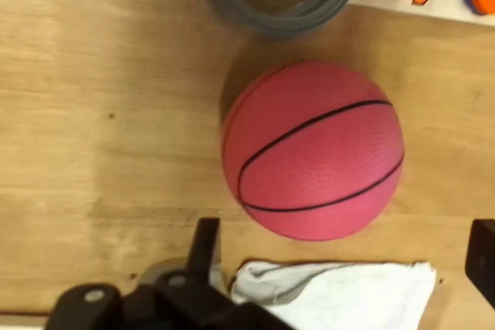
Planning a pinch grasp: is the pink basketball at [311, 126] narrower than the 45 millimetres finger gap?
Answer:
no
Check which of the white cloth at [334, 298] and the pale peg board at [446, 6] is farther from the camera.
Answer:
the white cloth
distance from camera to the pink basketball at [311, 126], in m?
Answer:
0.260 metres
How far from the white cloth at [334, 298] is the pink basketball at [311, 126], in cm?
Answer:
23.9 centimetres
